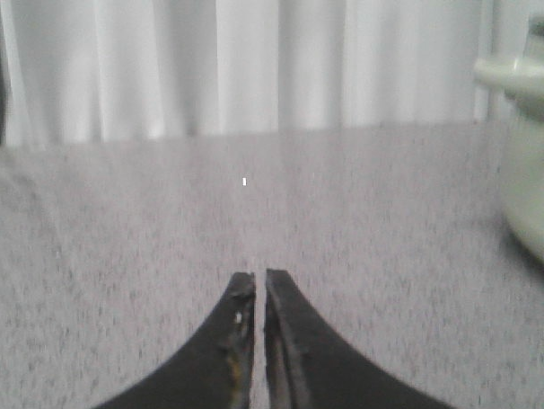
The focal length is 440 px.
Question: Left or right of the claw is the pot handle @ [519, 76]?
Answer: right

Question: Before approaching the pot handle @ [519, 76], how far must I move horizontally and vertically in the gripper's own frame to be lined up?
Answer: 13.3 cm right and 5.0 cm up

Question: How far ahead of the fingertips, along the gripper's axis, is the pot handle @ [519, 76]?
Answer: 13.1 cm

